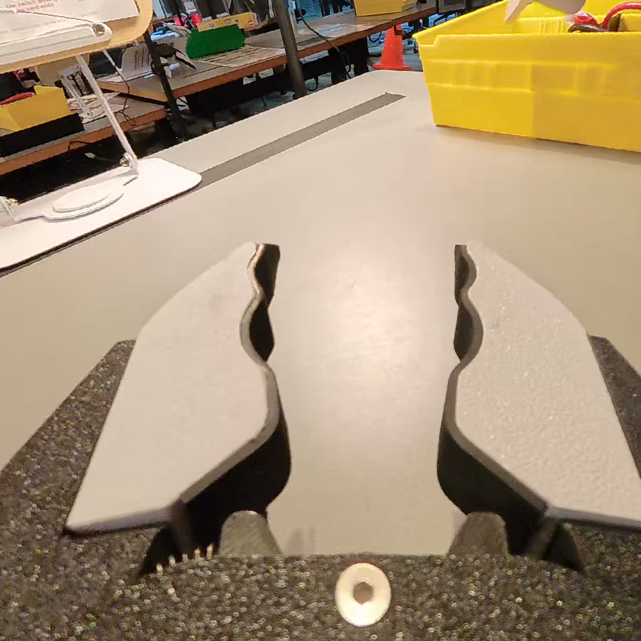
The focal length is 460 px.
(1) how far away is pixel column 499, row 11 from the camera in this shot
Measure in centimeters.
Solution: ~53.7 cm.
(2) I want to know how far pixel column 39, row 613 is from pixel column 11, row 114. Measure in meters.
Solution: ~2.079 m.
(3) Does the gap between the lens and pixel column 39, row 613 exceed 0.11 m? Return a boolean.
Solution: False
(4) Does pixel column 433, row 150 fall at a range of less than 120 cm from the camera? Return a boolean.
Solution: True
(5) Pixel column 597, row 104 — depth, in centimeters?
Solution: ~37.5 cm.
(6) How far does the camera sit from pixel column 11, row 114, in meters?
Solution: ~1.686 m.
